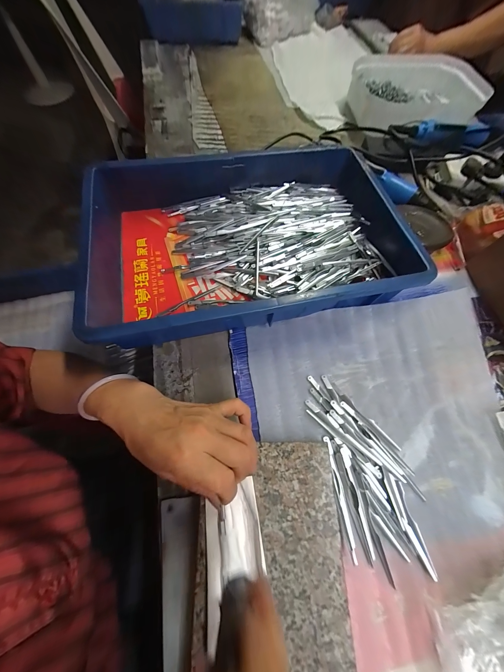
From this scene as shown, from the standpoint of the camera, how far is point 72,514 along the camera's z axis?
268 millimetres

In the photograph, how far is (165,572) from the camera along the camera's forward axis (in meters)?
0.216

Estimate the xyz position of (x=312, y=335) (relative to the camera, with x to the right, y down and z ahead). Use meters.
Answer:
(0.085, -0.001, 0.326)

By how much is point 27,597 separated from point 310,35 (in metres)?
1.338

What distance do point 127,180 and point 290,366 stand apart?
0.381 metres

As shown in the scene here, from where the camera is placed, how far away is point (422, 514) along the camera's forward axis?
0.826ft

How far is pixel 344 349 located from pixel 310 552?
0.740ft

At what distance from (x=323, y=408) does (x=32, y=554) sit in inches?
12.49

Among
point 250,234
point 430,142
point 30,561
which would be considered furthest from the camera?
point 430,142

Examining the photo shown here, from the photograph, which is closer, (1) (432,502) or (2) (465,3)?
(1) (432,502)

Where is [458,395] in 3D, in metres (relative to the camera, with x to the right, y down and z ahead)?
(0.264, 0.076, 0.295)

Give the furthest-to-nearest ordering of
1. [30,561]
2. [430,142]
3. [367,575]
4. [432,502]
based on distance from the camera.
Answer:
1. [430,142]
2. [432,502]
3. [367,575]
4. [30,561]

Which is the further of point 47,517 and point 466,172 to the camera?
point 466,172

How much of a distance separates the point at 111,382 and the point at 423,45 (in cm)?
112.8

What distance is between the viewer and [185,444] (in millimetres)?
188

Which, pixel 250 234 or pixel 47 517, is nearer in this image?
pixel 47 517

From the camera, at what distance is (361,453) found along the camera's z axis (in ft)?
0.869

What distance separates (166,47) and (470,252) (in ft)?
3.391

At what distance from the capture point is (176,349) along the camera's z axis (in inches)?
12.38

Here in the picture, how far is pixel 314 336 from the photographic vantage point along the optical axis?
32.6 centimetres

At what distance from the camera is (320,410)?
11.27 inches

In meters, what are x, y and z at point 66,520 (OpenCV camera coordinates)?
(-0.211, 0.210, 0.261)

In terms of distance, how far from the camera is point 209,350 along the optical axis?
31.8 cm
